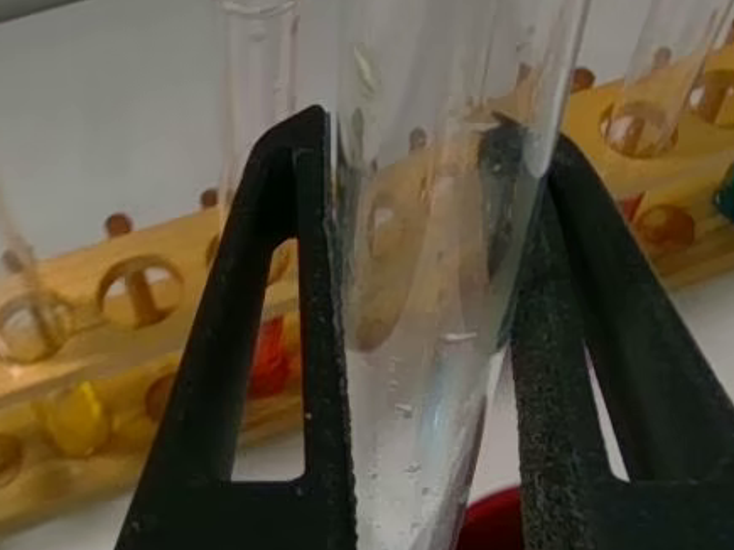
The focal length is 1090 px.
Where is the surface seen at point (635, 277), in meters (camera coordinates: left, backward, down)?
(-0.025, -0.104, 0.000)

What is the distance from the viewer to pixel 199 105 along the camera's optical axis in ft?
1.416

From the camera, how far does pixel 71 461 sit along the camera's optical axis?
34.0cm

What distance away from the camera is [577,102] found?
0.320 meters

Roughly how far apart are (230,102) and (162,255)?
74mm

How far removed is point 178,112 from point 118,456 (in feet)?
0.493

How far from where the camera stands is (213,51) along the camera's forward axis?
0.447m

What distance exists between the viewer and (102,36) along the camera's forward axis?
1.479 feet

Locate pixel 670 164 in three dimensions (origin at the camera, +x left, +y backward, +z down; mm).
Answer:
(-86, -313, -32)

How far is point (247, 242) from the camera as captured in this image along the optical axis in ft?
0.371

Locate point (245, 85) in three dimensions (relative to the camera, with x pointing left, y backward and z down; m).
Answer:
(0.025, -0.223, -0.040)

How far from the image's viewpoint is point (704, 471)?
8.5cm

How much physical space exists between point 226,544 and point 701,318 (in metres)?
0.331

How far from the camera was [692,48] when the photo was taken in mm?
278

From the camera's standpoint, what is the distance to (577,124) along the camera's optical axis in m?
0.315
